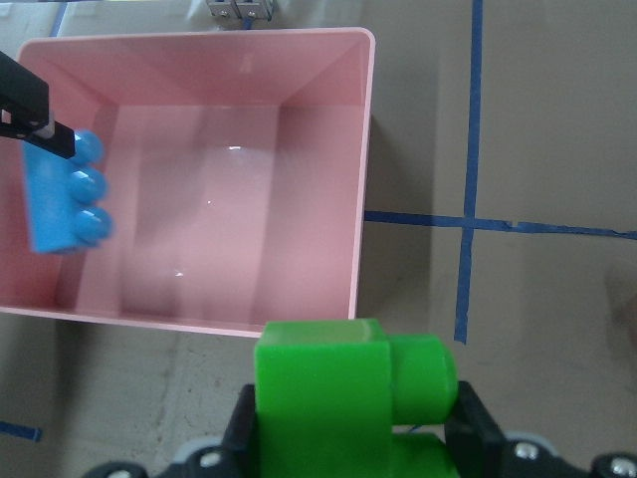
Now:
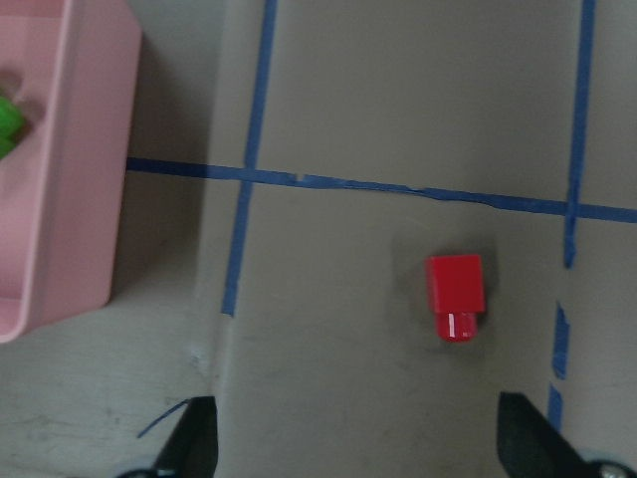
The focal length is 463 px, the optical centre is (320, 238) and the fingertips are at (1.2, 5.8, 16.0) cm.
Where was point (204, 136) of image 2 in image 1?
[427, 192]
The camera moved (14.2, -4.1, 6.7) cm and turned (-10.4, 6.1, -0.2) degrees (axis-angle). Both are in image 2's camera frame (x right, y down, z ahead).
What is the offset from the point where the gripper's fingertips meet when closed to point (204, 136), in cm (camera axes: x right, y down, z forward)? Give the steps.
In image 1: (427, 192)
Lens distortion: small
Without the rotation = (427, 192) rotated by (10.4, -6.1, 0.2) degrees = (379, 107)
Shift in x = 379 - 204 = 175 px
Pixels from centre = 379 - 320 = 59 px
Depth = (focal length * move right - pixels from centre * move ahead) / shift = (463 * 14.2 - 59 * 6.7) / 175 = (6574.6 - 395.3) / 175 = 6179.3 / 175 = 35.3 cm
Right of the camera = (x - centre x) * depth / focal length = (204 - 320) * 35.3 / 463 = -8.8 cm
Down from the camera = (y - centre y) * depth / focal length = (136 - 238) * 35.3 / 463 = -7.8 cm
From the fingertips = (right, down, depth) - fingertips = (-8.8, -7.8, 35.3) - (1.2, 5.8, 16.0) = (-10.0, -13.6, 19.3) cm
If I closed now, would that point be between the fingertips? no
